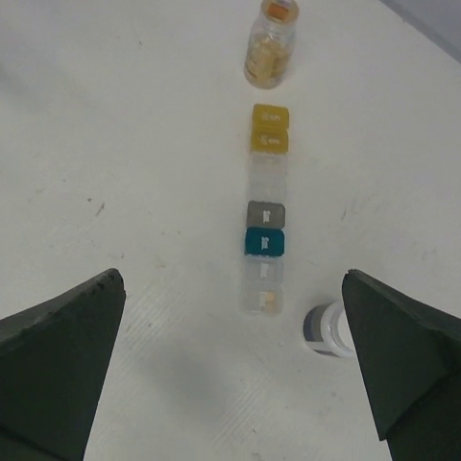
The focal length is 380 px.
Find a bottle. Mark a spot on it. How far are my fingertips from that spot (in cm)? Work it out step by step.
Where the fingertips would meet: at (234, 277), depth ≈ 14.9 cm
Bottle: at (273, 31), depth ≈ 37.6 cm
Ahead = object depth − fingertip depth = 37.6 − 14.9 = 22.7 cm
Right of the fingertips ≈ 3.7 cm
Down from the fingertips ≈ -22.2 cm
Straight-line distance = √(ahead² + right² + down²) = √(22.7² + 3.7² + (-22.2)²) = 32.0 cm
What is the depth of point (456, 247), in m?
0.42
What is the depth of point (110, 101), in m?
0.43
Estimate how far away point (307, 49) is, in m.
0.47
